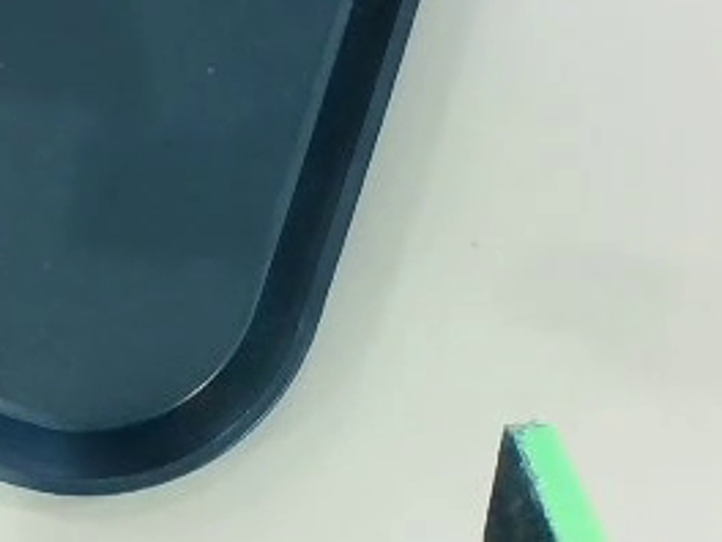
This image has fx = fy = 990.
The distance between the camera and pixel (50, 53) comes out to 23.6 cm.
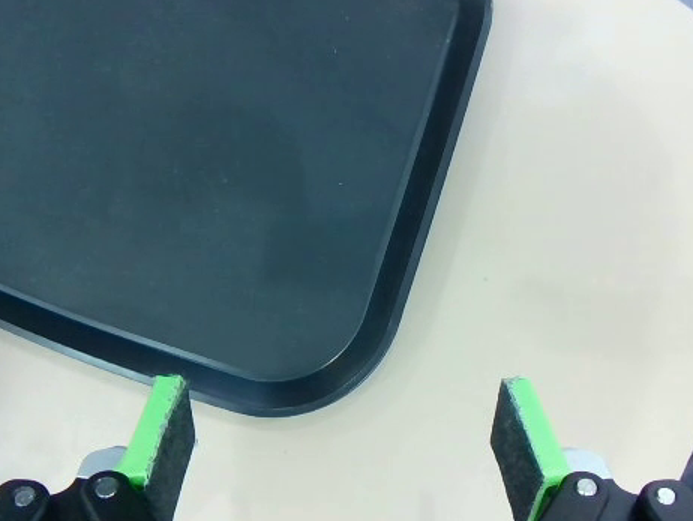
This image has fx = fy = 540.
The distance between the camera and pixel (305, 262) comes out to 25.3 cm.
